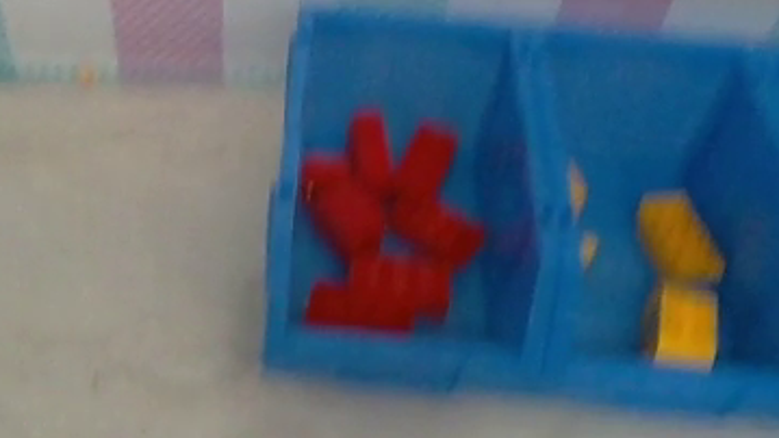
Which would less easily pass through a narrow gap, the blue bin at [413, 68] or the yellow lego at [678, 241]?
The blue bin

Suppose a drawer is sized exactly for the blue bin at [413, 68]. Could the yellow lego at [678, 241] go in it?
Yes

